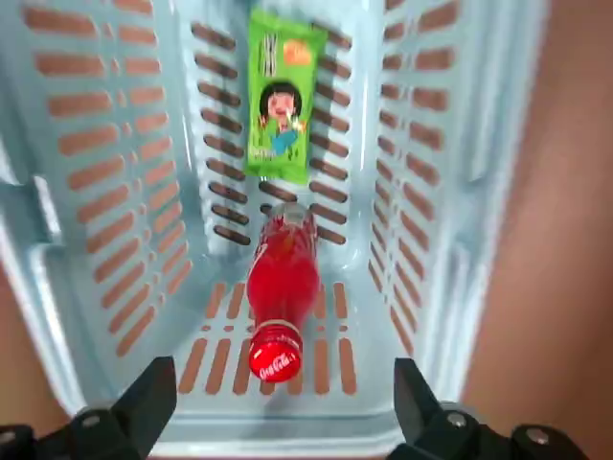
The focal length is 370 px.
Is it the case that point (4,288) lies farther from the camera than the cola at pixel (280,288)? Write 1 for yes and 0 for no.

1

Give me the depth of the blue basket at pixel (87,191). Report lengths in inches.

Roughly 8.2 in from the viewpoint.

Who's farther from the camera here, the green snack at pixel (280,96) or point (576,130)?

Point (576,130), I'd say.

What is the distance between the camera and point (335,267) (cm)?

Around 37.8 cm.

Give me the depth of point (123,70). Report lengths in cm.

23.7 cm from the camera.

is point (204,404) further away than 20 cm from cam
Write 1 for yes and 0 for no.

1

